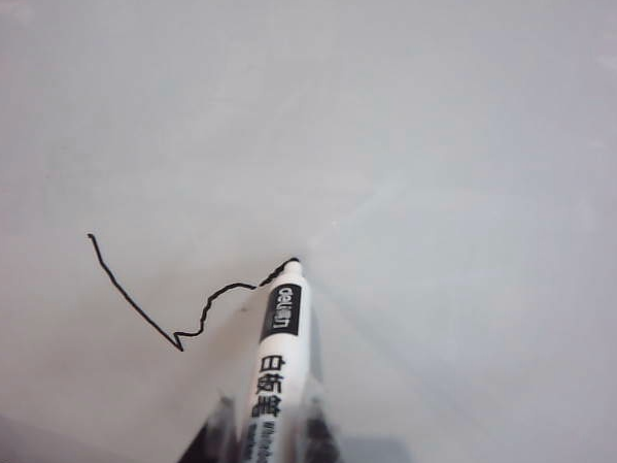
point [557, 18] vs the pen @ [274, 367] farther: point [557, 18]
